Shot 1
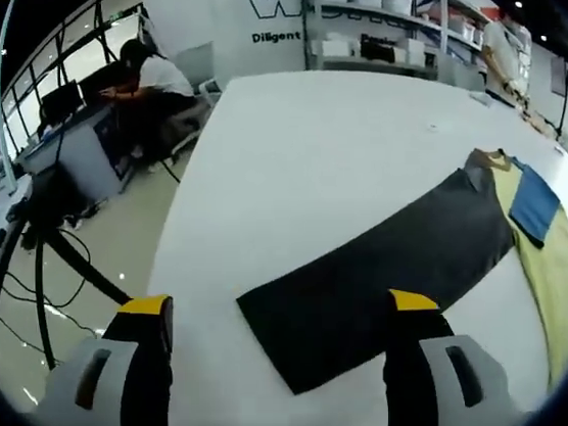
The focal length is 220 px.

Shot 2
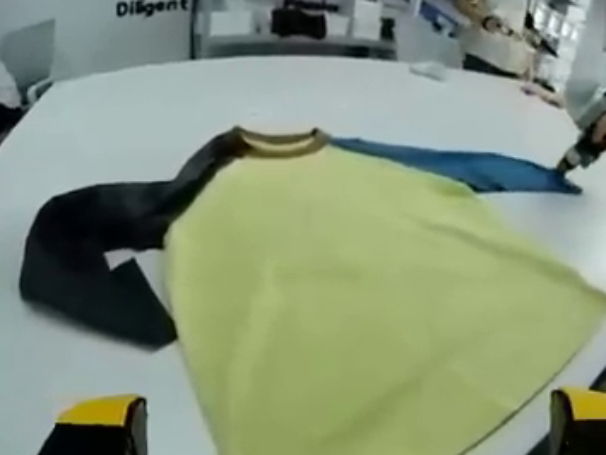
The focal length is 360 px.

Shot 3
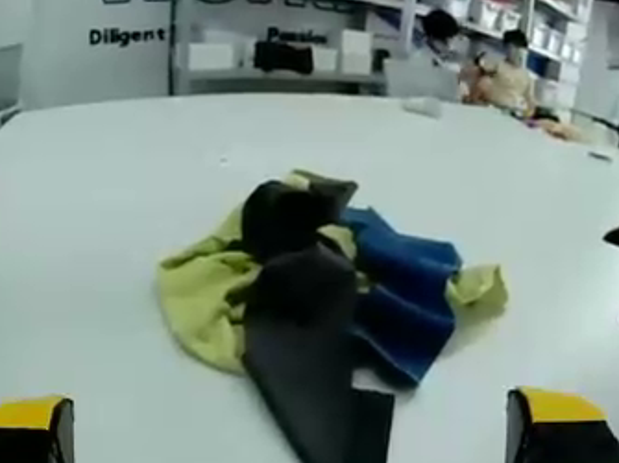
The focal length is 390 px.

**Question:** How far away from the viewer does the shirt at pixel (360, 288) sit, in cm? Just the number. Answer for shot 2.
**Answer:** 27.7

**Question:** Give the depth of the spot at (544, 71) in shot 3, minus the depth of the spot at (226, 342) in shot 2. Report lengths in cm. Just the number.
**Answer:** 362.9

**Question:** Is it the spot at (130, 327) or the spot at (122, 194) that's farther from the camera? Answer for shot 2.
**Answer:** spot at (122, 194)

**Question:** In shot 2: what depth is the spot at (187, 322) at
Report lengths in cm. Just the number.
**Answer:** 23.6

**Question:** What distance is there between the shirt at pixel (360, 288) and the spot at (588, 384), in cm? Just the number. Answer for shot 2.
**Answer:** 20.4

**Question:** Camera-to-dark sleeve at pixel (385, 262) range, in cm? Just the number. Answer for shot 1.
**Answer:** 17.3

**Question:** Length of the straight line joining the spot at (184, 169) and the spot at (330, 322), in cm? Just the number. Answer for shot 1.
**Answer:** 177.2

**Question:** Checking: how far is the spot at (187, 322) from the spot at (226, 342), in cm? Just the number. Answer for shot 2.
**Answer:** 3.3

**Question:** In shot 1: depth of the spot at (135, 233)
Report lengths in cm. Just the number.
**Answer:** 119.9

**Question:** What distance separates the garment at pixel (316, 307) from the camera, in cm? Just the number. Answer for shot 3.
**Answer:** 27.9

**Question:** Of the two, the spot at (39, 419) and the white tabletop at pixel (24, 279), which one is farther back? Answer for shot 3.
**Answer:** white tabletop at pixel (24, 279)

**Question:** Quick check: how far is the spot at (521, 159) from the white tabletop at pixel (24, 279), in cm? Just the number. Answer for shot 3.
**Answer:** 98.5

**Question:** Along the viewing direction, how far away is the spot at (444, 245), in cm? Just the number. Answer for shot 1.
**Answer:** 17.3

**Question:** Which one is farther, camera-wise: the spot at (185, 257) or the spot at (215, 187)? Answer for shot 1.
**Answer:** spot at (215, 187)

